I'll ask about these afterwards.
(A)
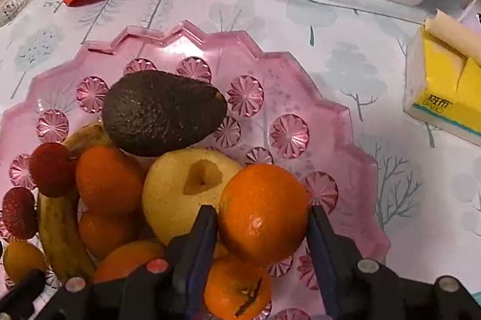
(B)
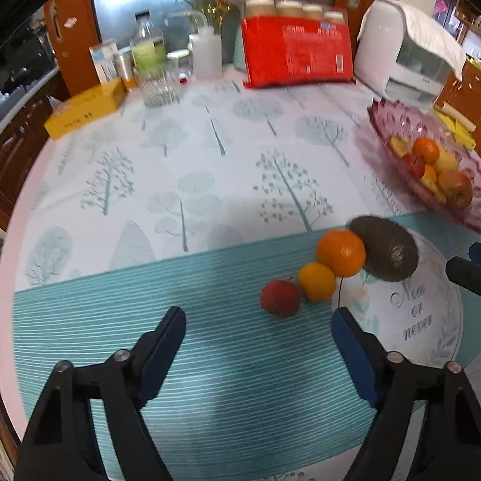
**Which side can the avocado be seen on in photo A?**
left

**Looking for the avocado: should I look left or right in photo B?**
right

